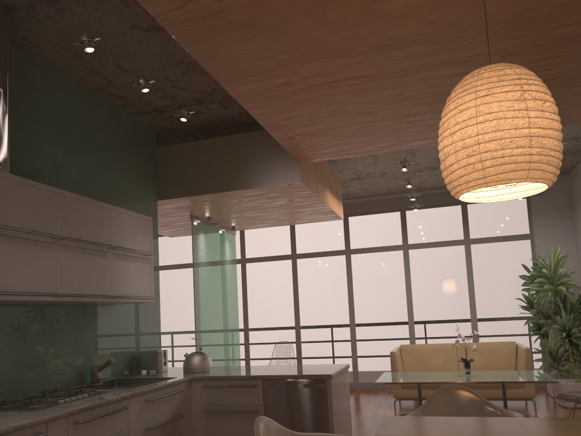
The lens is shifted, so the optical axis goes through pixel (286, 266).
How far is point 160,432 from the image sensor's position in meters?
3.68

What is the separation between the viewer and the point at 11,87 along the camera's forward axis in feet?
11.5

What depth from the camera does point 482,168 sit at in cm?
166

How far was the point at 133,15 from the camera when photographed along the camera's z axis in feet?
10.9

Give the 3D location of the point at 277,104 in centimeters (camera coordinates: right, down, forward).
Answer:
(-7, -110, 340)

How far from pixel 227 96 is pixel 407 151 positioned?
283cm

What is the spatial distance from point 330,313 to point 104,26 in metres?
6.49

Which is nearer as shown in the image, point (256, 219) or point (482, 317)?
point (256, 219)

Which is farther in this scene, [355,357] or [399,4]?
[355,357]

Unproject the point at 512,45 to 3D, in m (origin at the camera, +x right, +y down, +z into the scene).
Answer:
(1.25, -1.23, 2.79)

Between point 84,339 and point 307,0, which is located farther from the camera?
point 84,339

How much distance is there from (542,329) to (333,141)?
4419 millimetres

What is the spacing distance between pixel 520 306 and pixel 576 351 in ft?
3.34

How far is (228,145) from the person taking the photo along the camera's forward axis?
5037 mm

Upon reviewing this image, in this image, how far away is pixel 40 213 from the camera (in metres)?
3.15

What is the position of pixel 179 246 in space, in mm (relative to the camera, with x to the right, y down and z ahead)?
(-2163, -415, 10099)

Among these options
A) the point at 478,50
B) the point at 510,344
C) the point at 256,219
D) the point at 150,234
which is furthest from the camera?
the point at 510,344

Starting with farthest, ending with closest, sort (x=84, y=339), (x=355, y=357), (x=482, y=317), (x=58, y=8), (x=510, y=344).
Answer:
(x=355, y=357) > (x=482, y=317) > (x=510, y=344) > (x=84, y=339) > (x=58, y=8)

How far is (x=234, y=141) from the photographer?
16.5ft

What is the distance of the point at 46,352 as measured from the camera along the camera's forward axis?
362 cm

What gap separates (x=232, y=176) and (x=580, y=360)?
512 cm

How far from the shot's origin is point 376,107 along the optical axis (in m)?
3.53

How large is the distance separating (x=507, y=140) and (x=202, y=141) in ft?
12.9
